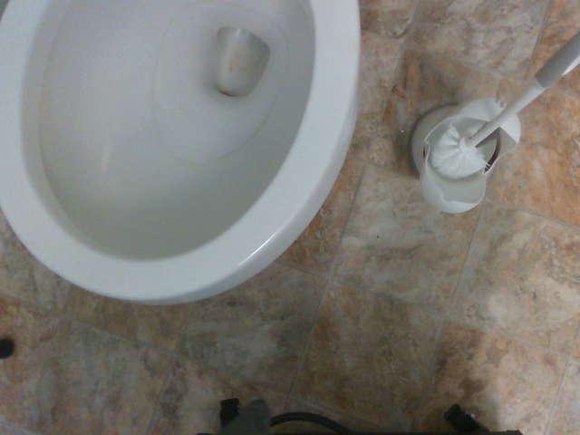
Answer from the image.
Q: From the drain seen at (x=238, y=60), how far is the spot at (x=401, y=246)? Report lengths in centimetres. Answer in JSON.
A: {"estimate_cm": 38.6}
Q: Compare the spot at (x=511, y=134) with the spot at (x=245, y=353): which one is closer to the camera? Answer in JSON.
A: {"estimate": "spot at (x=511, y=134)"}
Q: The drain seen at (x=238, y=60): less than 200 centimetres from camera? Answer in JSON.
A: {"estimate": true}
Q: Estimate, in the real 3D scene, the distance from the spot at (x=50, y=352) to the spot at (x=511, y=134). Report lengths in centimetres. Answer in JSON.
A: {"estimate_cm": 76.9}
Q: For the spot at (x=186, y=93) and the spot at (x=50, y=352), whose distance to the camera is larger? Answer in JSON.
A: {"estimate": "spot at (x=50, y=352)"}
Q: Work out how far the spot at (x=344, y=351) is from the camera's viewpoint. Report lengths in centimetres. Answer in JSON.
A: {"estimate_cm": 87.9}
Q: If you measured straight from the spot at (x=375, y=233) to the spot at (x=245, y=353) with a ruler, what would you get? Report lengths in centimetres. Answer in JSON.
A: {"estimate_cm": 28.5}
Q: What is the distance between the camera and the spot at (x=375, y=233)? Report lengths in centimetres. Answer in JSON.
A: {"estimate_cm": 88.7}
